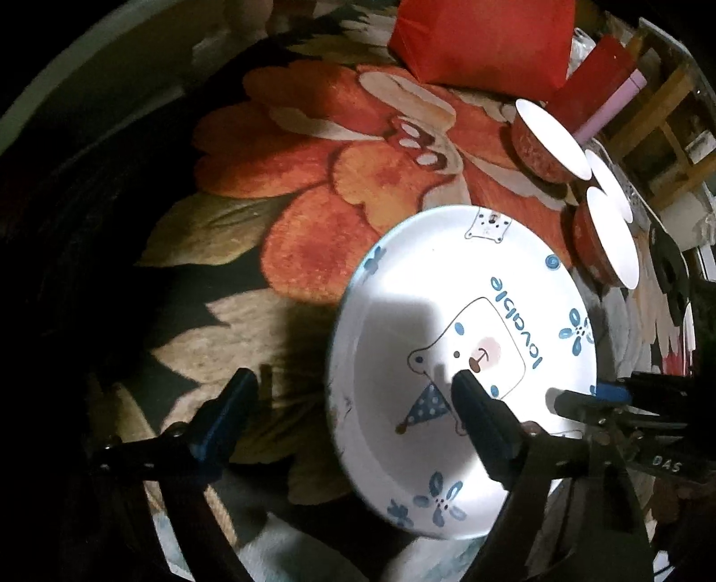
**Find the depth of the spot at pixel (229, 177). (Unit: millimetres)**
approx. 161 mm

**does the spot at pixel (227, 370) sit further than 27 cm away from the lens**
no

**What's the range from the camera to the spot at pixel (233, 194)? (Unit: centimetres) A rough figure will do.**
approx. 16 cm

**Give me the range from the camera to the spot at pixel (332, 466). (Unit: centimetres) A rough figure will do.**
approx. 13 cm

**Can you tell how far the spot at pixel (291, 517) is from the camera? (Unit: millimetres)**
approx. 113 mm

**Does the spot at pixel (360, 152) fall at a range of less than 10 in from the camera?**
yes

